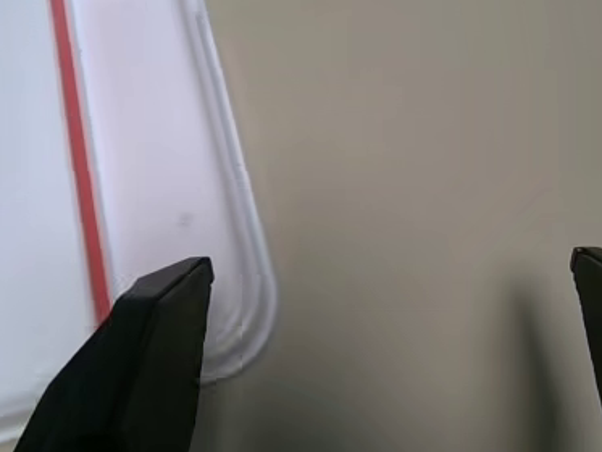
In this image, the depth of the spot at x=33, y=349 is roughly 14.8 cm.
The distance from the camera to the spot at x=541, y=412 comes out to 13.2 cm.
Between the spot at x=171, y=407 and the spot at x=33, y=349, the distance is 6.4 cm.
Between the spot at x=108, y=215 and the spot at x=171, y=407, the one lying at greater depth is the spot at x=108, y=215.
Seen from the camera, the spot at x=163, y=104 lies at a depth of 16.7 cm.
